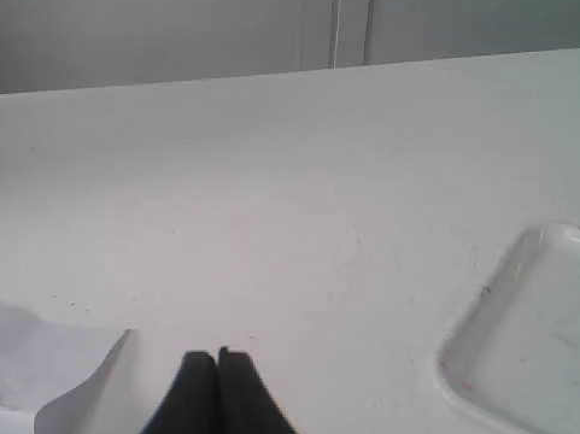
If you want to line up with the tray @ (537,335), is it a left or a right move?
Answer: Right, I think.
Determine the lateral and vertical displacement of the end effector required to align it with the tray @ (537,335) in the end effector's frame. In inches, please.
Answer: It's 7.3 inches right and 4.0 inches down.
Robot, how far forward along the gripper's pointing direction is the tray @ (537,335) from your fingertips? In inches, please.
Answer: Roughly 7.9 inches ahead of the tips.
